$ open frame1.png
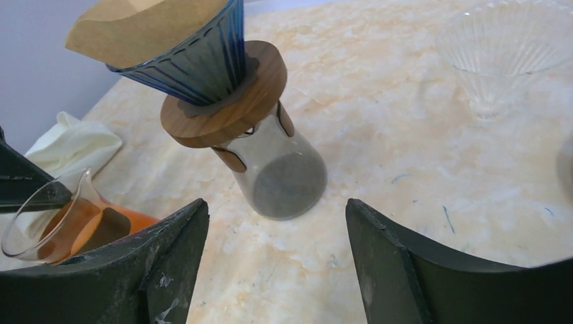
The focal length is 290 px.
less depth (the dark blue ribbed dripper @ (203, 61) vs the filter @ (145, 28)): the filter
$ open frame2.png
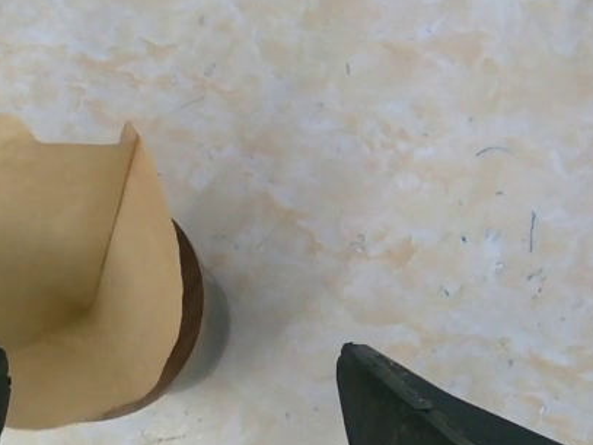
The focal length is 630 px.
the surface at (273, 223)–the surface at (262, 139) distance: 6 cm
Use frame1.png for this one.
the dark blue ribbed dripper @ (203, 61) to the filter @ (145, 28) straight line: 3 cm
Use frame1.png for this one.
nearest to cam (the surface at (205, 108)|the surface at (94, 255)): the surface at (94, 255)
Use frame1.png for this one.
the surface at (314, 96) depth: 39 cm
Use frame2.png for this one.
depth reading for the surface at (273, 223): 41 cm
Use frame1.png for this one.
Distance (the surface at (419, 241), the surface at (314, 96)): 32 cm
